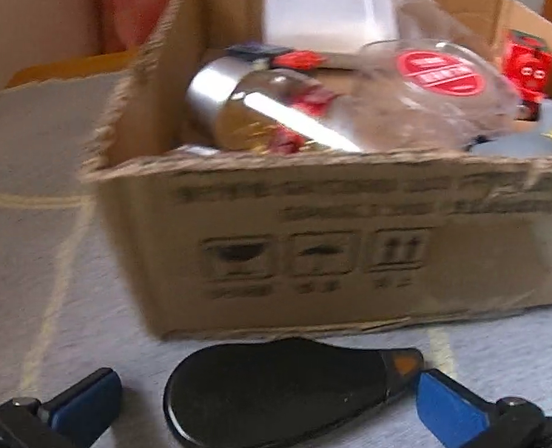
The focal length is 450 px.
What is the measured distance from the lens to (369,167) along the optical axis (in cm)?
11.1

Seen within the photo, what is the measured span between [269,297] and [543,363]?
11.5cm

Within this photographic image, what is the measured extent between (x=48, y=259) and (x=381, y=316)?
0.14 m

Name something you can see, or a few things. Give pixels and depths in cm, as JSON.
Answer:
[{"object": "grey toy", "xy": [541, 141], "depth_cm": 16.6}, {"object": "cardboard box", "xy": [427, 247], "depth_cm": 13.3}, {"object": "silver lid", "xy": [215, 89], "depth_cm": 18.3}]

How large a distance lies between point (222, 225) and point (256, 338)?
57 millimetres

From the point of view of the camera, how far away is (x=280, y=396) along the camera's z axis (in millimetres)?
131

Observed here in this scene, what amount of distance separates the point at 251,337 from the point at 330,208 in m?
0.07

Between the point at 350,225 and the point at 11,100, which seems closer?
the point at 350,225

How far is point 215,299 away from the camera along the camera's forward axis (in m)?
0.14

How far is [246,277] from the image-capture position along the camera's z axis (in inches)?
5.37

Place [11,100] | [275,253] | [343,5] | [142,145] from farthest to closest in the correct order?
[11,100]
[343,5]
[142,145]
[275,253]

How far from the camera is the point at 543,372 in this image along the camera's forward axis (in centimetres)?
15.0

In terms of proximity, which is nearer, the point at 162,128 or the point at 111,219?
the point at 111,219

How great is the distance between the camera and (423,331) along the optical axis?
16.5 cm

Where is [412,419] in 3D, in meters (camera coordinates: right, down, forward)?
(0.046, 0.065, 0.137)

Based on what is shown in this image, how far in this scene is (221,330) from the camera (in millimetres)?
156

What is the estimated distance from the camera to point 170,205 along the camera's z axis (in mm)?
114

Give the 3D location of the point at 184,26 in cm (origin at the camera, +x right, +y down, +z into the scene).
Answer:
(-5.3, -11.6, 24.3)
